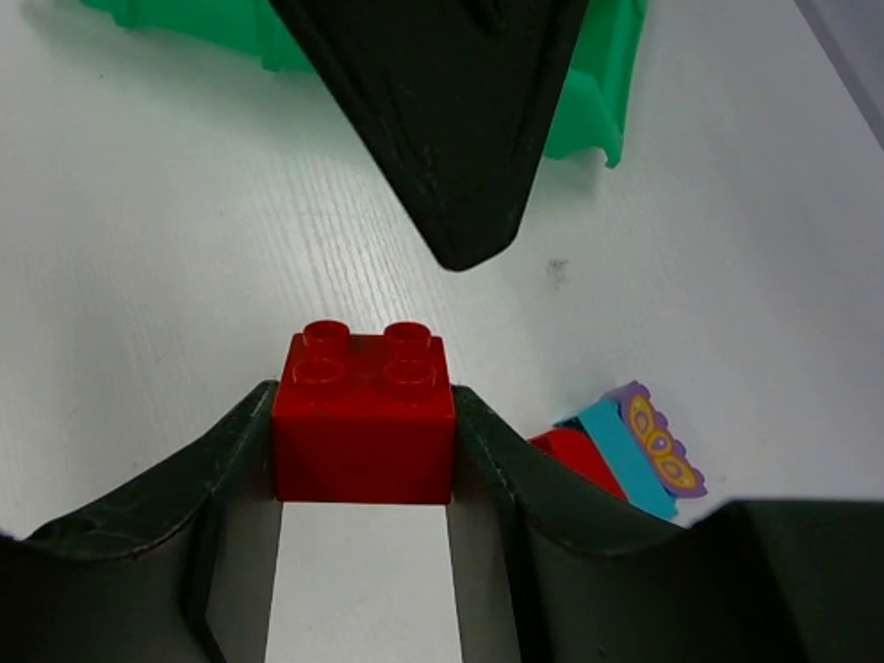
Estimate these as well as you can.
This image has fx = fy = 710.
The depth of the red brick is 5 inches.
